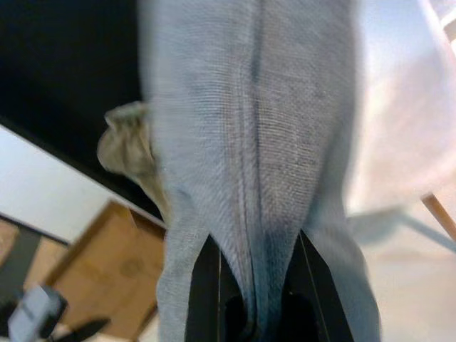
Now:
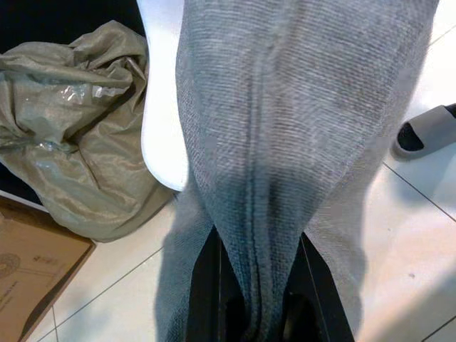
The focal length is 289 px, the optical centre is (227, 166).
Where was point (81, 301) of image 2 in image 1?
hidden
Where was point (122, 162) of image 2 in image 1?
hidden
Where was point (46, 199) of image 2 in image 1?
[167, 215]
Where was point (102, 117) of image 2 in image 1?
hidden
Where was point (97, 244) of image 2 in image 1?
hidden
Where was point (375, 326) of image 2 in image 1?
out of view
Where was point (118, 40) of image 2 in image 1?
hidden
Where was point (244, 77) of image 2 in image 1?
moved
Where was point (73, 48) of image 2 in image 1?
hidden
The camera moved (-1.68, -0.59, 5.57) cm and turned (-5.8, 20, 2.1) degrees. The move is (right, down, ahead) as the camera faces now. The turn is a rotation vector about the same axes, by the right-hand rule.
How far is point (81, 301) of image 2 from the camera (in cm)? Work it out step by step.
Same point in image 1: hidden, so can't triangulate
Depth ≈ 98.5 cm
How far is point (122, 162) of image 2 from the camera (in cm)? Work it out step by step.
Same point in image 1: hidden, so can't triangulate
Depth ≈ 82.3 cm
